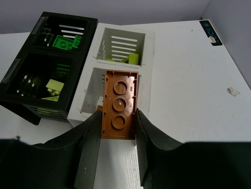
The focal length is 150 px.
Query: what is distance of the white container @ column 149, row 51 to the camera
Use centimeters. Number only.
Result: 26.1
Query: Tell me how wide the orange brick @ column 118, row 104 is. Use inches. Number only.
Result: 1.2
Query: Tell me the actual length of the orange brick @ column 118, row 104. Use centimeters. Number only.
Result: 6.3
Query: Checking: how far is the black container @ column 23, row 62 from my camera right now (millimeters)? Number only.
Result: 238
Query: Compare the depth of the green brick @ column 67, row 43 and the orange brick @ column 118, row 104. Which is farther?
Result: green brick
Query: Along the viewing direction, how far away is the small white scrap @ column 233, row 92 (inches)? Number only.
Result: 15.3
